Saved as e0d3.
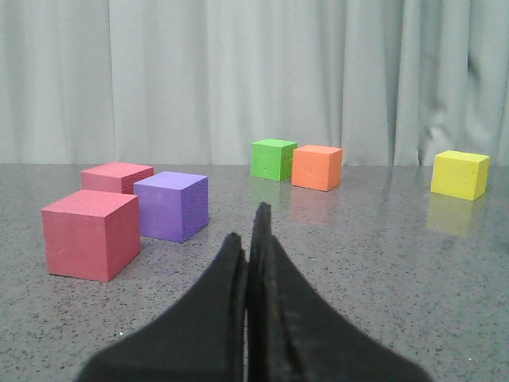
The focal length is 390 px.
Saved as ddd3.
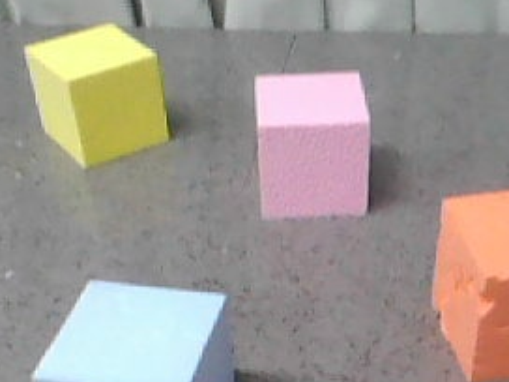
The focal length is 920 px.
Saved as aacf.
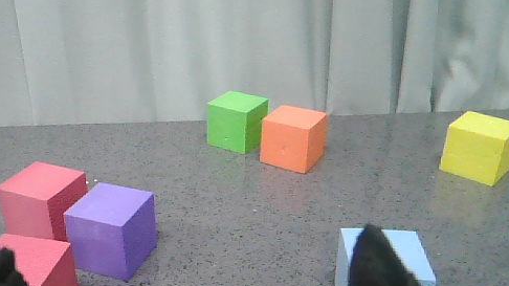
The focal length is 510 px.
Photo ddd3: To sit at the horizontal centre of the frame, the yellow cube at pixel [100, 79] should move right.
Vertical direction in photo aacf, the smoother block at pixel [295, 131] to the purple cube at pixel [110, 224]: down.
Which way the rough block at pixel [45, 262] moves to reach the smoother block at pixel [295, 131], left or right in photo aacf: right.
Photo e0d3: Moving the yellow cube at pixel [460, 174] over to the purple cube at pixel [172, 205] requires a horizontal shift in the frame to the left.
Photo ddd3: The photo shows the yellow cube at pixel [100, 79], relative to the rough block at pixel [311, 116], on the left.
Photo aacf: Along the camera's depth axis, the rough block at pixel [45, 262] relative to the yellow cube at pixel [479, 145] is closer.
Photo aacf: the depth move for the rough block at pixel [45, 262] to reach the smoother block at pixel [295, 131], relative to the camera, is farther
